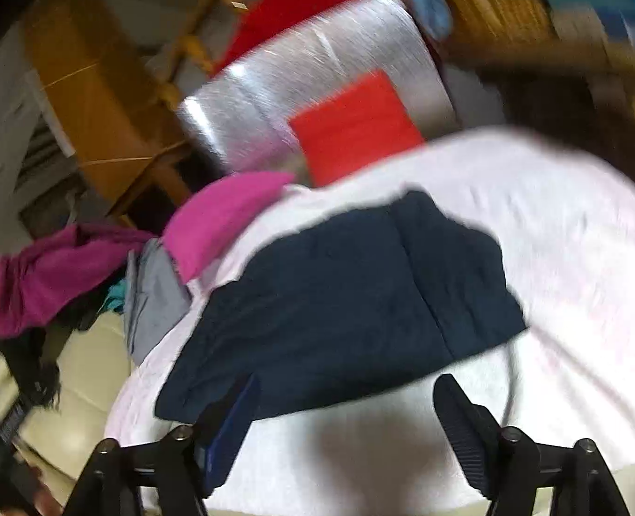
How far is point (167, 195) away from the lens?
1.061 metres

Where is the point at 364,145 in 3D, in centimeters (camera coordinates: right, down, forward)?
(14.7, -37.3, 88.5)

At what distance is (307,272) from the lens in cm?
41.0

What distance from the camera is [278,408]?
299 millimetres

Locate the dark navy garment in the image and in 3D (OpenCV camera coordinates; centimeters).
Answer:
[339, 305], at (2.5, 5.4, 31.9)

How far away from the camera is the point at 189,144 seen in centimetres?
115.7

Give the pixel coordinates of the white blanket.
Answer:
(596, 272)

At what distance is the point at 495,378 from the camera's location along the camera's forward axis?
8.10 inches

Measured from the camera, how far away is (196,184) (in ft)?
3.760

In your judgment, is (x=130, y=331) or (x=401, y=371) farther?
(x=130, y=331)

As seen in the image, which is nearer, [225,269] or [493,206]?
[493,206]

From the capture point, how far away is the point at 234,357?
0.341 m

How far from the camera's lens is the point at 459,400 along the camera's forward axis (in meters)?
0.080

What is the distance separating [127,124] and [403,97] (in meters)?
1.082

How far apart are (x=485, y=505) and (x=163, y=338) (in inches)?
32.93

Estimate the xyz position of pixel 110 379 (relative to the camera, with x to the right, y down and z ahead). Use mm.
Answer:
(-627, 328, 632)

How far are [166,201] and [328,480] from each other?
1167mm

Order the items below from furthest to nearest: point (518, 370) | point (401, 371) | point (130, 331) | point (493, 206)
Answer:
point (130, 331) > point (493, 206) > point (401, 371) > point (518, 370)

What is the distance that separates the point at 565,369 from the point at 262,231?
0.736m
